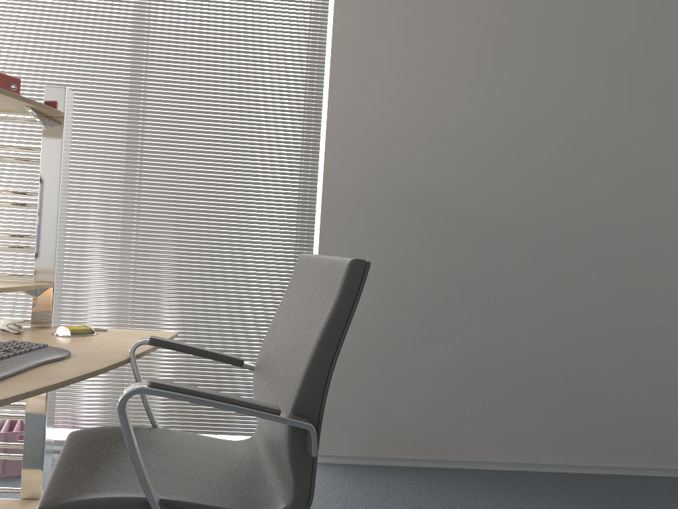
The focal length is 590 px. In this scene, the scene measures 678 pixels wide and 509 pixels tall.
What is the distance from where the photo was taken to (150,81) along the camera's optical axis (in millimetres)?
2947

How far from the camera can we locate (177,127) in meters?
2.96

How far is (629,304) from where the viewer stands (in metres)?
3.06

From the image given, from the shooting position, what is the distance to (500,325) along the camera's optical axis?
301cm

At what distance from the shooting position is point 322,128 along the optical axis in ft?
10.1

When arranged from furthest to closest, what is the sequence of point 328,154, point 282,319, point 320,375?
point 328,154
point 282,319
point 320,375

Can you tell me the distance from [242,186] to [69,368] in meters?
1.68

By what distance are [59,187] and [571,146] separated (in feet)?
7.89

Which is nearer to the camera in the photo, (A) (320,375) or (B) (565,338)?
(A) (320,375)

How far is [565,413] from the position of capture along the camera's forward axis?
3.04 meters

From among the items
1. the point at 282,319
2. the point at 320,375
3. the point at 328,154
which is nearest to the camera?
the point at 320,375

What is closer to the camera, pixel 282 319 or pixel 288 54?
pixel 282 319

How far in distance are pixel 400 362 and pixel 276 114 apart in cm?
141

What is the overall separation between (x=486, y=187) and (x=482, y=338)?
0.77m

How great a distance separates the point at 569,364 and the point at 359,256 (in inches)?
48.3

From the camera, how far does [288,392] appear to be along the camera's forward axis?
1.31m

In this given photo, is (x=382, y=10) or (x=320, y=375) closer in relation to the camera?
(x=320, y=375)

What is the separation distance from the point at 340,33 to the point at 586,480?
8.35 feet

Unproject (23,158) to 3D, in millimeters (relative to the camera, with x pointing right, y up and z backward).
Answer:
(-1098, 335, -2044)

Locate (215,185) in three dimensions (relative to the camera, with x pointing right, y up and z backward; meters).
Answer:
(-0.63, 0.35, -2.97)

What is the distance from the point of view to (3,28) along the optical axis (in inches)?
114

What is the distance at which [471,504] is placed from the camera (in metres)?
2.55

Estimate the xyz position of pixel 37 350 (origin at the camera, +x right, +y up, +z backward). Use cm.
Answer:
(-79, -25, -154)
